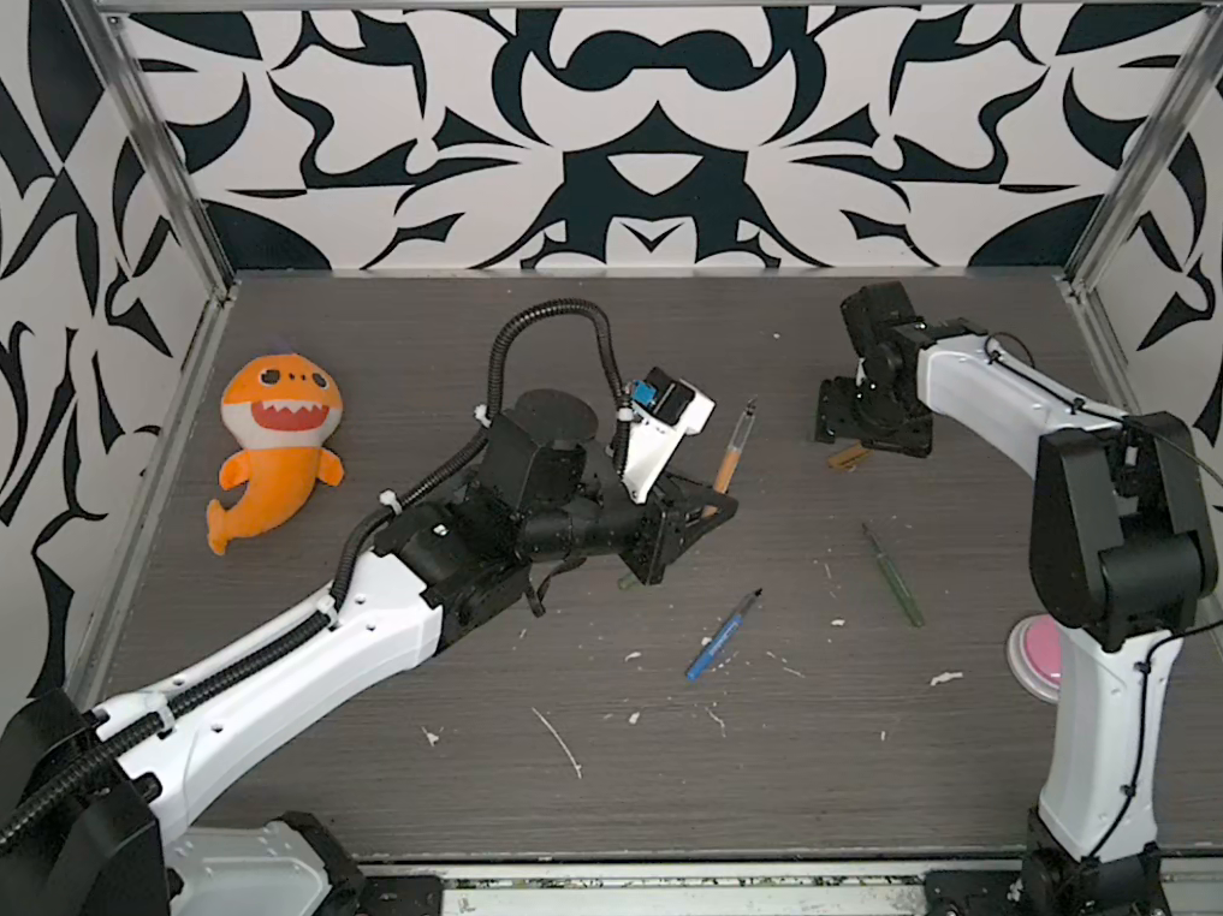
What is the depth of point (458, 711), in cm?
87.4
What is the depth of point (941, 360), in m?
0.732
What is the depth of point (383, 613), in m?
0.517
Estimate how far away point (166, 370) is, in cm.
119.7
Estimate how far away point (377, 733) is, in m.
0.858
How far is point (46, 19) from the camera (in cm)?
93.6
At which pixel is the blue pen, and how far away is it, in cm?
(723, 635), 91.1 cm
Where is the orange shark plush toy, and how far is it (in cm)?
(281, 410), 98.8 cm
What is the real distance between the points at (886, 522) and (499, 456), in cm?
57.5
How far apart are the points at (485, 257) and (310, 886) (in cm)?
83.0
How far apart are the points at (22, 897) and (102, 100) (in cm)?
88.1
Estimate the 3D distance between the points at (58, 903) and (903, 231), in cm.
114.9
